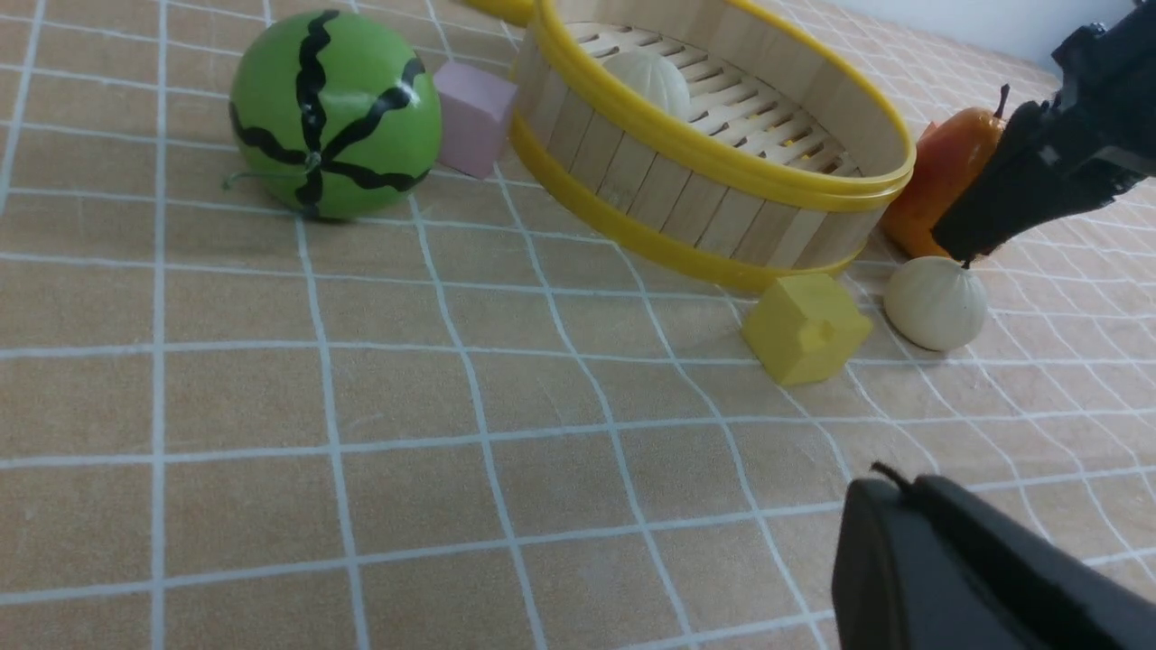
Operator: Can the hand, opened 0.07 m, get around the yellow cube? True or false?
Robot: true
